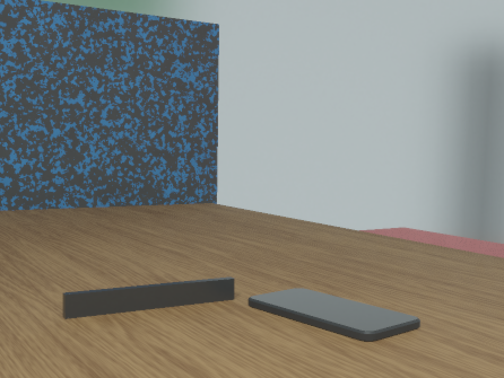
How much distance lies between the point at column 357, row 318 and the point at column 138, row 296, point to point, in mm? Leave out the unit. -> 189
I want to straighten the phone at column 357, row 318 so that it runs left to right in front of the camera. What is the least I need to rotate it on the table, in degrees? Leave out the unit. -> 50
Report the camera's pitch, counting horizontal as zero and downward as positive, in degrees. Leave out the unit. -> 4
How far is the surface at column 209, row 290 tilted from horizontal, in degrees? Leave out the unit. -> 90
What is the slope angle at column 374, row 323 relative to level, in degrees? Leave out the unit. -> 0
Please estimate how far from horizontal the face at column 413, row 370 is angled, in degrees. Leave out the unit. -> 0
